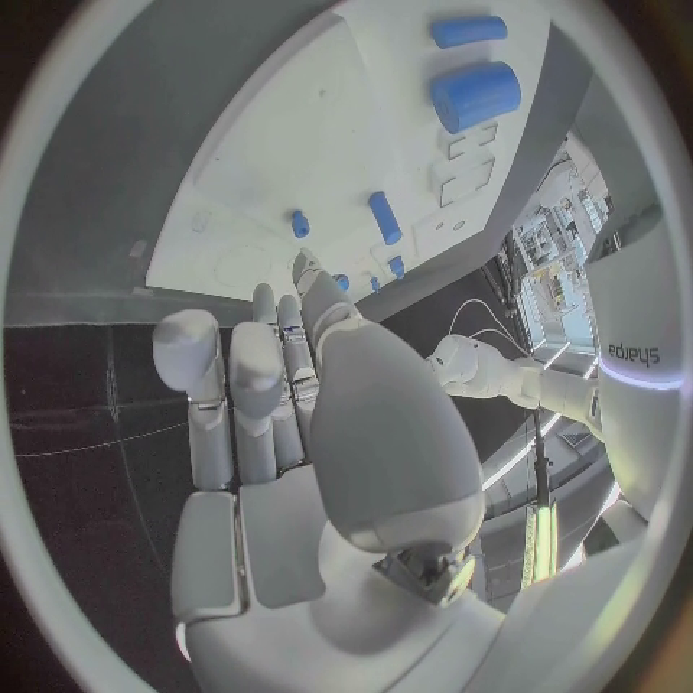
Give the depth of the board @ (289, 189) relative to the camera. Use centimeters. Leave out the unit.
12.1
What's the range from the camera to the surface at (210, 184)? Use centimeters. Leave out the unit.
8.7
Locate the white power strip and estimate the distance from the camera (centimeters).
white power strip not visible
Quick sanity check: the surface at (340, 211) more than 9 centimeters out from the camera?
yes
